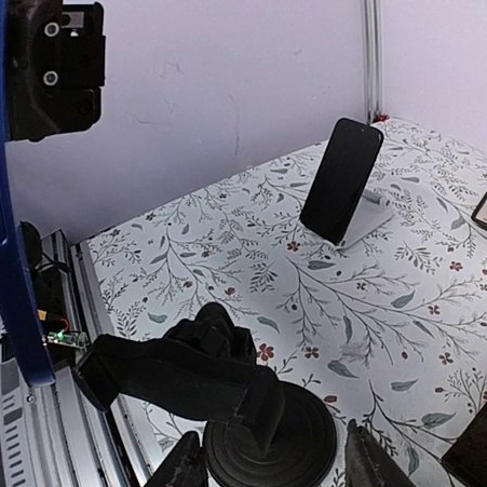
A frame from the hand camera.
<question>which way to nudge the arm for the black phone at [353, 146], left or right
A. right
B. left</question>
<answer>A</answer>
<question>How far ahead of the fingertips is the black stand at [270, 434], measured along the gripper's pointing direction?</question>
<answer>1.0 centimeters</answer>
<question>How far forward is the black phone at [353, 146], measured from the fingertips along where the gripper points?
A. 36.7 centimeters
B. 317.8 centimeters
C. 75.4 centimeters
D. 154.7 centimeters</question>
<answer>A</answer>
